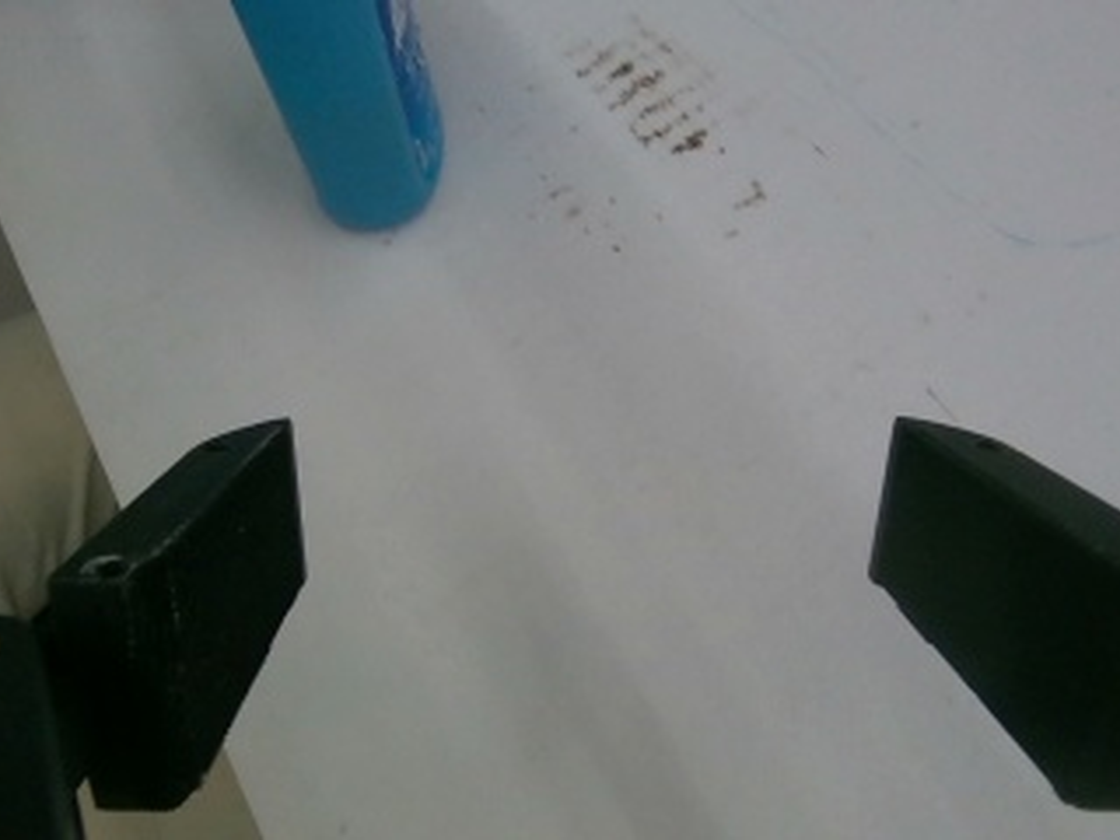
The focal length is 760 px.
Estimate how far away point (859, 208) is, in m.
0.27
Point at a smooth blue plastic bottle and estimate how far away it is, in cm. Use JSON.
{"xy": [341, 54], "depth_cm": 20.9}
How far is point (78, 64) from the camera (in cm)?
32.3
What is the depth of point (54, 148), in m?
0.31
